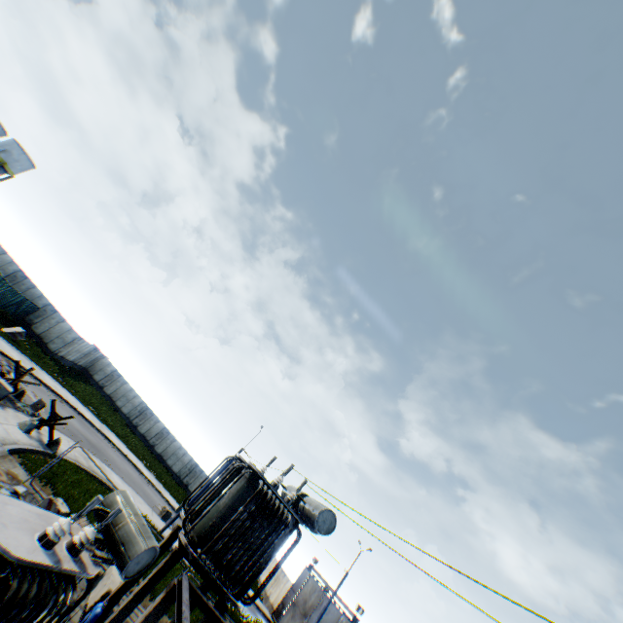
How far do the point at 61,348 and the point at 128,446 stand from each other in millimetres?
12847

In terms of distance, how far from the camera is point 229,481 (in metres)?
12.3

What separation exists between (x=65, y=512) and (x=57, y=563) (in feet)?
28.3

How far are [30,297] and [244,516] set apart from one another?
126 ft

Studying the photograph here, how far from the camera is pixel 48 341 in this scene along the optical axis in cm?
3325

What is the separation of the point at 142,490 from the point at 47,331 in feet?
65.8

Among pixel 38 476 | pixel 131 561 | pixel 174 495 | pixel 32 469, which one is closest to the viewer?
pixel 131 561

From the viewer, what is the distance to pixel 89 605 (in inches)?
414

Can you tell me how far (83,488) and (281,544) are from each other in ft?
41.8

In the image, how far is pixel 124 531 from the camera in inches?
276

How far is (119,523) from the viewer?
7.15m

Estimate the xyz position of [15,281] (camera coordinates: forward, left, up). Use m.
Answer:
(33.75, 32.12, 3.22)

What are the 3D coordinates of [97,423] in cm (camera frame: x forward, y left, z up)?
(3008, 2063, -1086)

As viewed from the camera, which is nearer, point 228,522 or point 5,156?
point 228,522

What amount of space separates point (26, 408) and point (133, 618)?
45.4 feet

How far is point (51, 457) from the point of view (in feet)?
54.9

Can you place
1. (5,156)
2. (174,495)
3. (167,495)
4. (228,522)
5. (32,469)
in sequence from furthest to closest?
1. (5,156)
2. (174,495)
3. (167,495)
4. (32,469)
5. (228,522)

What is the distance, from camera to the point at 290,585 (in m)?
35.0

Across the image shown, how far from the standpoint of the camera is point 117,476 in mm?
23547

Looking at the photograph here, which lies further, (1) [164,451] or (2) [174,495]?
(1) [164,451]

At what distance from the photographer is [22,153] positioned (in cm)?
4350

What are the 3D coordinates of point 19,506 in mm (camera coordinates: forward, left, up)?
(5785, 5415, -3625)
